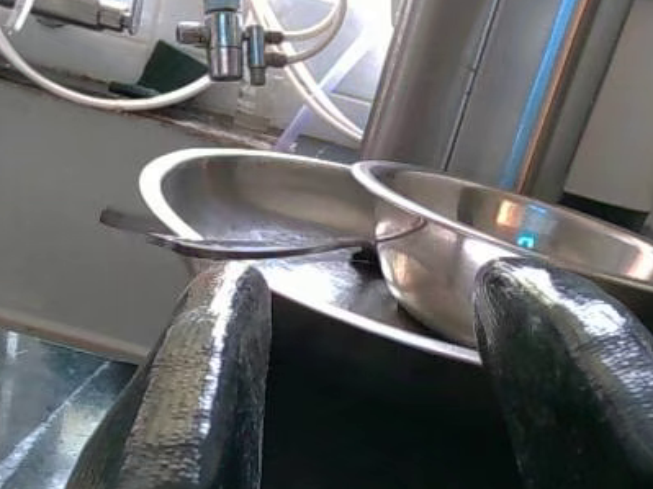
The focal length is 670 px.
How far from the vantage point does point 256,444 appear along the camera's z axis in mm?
74

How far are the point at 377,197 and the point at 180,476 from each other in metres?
0.167

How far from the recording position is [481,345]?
0.103m

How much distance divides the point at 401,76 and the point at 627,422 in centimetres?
30.9

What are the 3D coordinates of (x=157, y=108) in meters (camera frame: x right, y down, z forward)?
(-0.147, -0.117, 0.557)

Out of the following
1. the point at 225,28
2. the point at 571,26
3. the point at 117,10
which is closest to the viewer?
the point at 571,26

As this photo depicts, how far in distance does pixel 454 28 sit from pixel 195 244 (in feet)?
0.690

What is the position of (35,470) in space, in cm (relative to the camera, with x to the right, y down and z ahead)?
(-5.6, 4.3, 12.2)

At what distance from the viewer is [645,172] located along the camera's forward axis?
1.569ft

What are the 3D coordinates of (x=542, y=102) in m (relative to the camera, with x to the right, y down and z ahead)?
(0.107, -0.071, 0.330)

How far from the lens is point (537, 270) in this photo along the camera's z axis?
0.088 m

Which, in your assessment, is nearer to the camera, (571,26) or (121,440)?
(121,440)

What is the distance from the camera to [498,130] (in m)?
0.336

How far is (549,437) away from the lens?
7.6 cm

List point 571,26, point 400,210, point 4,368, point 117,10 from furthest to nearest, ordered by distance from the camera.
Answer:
point 117,10 → point 571,26 → point 400,210 → point 4,368

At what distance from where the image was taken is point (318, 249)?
24.6 cm

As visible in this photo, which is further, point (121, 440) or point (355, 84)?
point (355, 84)

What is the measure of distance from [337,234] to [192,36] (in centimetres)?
21.2

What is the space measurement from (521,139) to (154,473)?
0.310 metres

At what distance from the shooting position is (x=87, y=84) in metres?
0.573

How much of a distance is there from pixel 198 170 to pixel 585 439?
198 millimetres

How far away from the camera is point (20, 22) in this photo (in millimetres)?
511

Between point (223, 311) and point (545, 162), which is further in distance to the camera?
point (545, 162)
